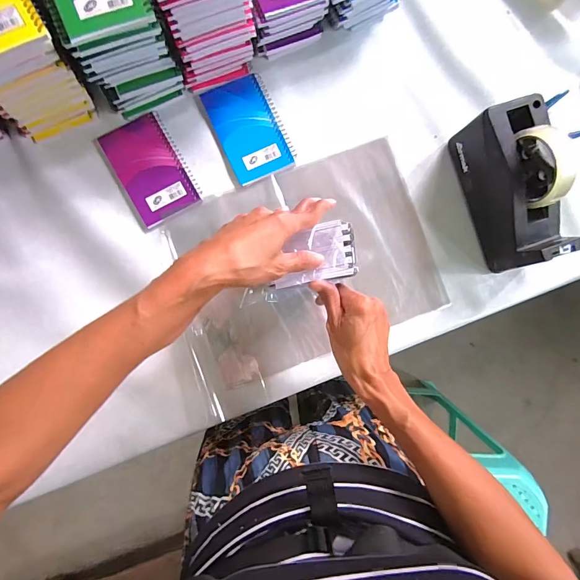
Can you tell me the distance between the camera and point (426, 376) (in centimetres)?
138.2

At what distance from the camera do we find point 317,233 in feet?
1.15

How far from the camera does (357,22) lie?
493mm

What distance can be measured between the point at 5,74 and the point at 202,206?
9.00 inches

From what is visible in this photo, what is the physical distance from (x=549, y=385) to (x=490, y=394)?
265 mm

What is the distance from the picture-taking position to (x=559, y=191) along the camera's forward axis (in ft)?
1.33

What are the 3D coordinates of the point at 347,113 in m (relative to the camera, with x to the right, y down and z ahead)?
(0.082, -0.249, 0.495)

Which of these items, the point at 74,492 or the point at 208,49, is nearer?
the point at 208,49

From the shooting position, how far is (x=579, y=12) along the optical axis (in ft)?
1.74

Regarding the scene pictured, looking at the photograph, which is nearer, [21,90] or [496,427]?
[21,90]

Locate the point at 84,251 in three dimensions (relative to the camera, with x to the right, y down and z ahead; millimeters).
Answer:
(-263, -50, 450)

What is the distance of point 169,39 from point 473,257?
18.86 inches

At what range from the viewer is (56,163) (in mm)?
457

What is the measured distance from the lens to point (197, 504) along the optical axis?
38.7cm

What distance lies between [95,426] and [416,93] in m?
0.63

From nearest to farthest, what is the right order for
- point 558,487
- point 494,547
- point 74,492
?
point 494,547
point 74,492
point 558,487

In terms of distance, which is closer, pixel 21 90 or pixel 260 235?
pixel 260 235

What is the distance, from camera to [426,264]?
496 millimetres

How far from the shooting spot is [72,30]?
1.085ft

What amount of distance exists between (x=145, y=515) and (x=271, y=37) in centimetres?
155.5

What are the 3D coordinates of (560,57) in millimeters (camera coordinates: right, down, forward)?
(408, -350, 529)

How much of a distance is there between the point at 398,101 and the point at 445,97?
7.1 centimetres

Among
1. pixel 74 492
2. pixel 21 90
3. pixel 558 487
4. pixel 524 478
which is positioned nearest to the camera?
pixel 21 90
